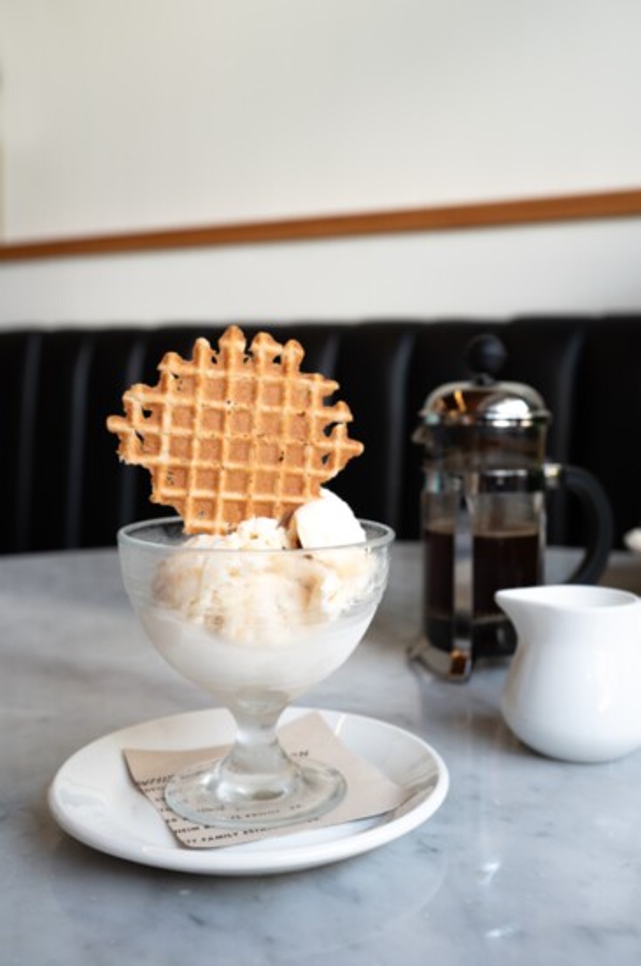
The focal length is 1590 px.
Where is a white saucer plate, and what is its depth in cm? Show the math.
Pixel: (151, 842)
Edge pixels: (49, 803), (445, 789)
Size in the image = √((445 − 49)² + (803 − 789)²) = 396 px
True size ≈ 15.0 cm
Distance = focal length × true size ÷ size in the image = 1590 × 15.0 ÷ 396 = 60.2 cm
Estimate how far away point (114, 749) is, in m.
0.66
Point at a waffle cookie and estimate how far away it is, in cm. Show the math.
Pixel: (235, 432)
Edge pixels: (112, 432), (345, 426)
Size in the image = √((345 − 112)² + (432 − 426)²) = 233 px
True size ≈ 9.8 cm
Distance = focal length × true size ÷ size in the image = 1590 × 9.8 ÷ 233 = 66.9 cm
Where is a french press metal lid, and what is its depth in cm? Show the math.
Pixel: (484, 418)
Edge pixels: (417, 442), (538, 393)
Size in the image = √((538 − 417)² + (442 − 393)²) = 131 px
True size ≈ 7.0 cm
Distance = focal length × true size ÷ size in the image = 1590 × 7.0 ÷ 131 = 85.0 cm
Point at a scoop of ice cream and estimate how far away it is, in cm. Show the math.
Pixel: (270, 575)
Edge pixels: (158, 600), (366, 551)
Size in the image = √((366 − 158)² + (600 − 551)²) = 214 px
True size ≈ 8.0 cm
Distance = focal length × true size ÷ size in the image = 1590 × 8.0 ÷ 214 = 59.4 cm
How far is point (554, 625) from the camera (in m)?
0.68
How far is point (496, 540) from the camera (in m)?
0.83
